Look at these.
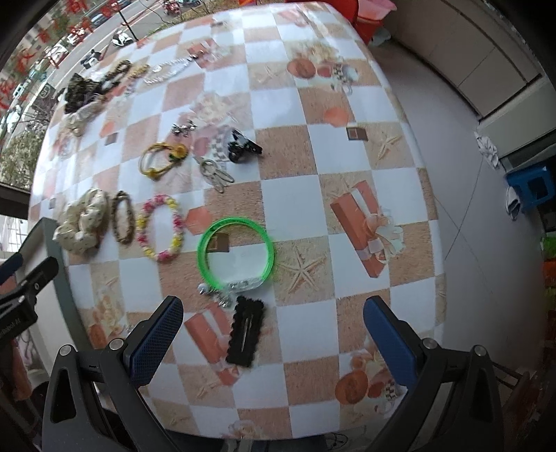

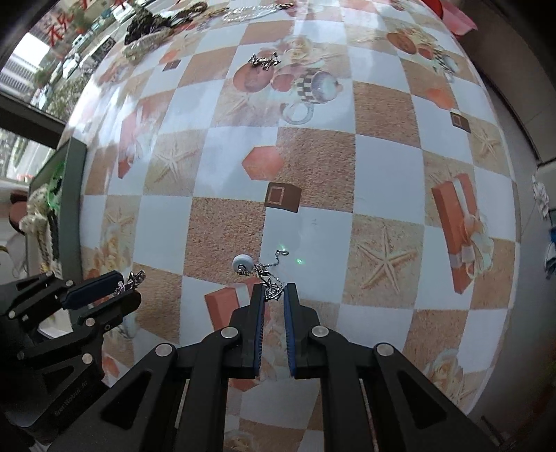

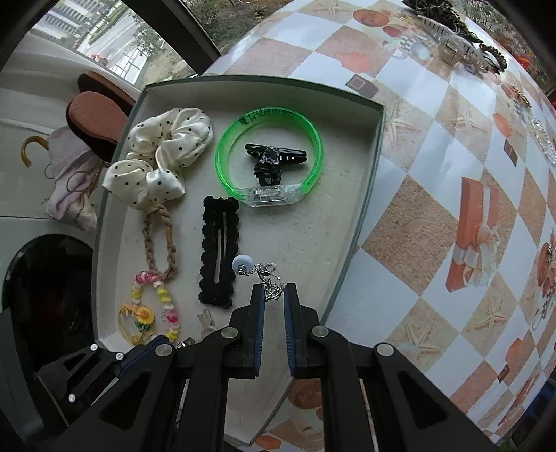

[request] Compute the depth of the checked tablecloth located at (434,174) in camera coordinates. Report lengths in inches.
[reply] The checked tablecloth located at (434,174) lies at roughly 4.9 in from the camera.
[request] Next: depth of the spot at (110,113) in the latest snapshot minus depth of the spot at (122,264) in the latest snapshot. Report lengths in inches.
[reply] Seen from the camera, the spot at (110,113) in the latest snapshot lies further off than the spot at (122,264) in the latest snapshot by about 3.9 in.
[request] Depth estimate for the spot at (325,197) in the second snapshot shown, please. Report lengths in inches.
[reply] The distance between the camera and the spot at (325,197) in the second snapshot shown comes out to 5.9 in.
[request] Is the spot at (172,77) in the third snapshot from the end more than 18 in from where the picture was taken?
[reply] Nope.
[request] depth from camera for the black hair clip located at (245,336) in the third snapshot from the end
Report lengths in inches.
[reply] The scene depth at the black hair clip located at (245,336) in the third snapshot from the end is 8.0 in.
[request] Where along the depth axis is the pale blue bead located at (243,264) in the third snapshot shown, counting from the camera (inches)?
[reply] The z-distance from the camera to the pale blue bead located at (243,264) in the third snapshot shown is 5.1 in.
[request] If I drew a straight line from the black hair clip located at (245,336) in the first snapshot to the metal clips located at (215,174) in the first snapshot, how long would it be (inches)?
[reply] A string stretched from the black hair clip located at (245,336) in the first snapshot to the metal clips located at (215,174) in the first snapshot would measure 6.9 in.
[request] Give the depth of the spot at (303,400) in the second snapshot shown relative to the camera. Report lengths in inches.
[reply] The z-distance from the camera to the spot at (303,400) in the second snapshot shown is 5.5 in.
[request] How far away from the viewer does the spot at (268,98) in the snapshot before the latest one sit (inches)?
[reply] As far as I can tell, the spot at (268,98) in the snapshot before the latest one is 6.5 in from the camera.
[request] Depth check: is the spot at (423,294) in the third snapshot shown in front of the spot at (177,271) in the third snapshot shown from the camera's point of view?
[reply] Yep.
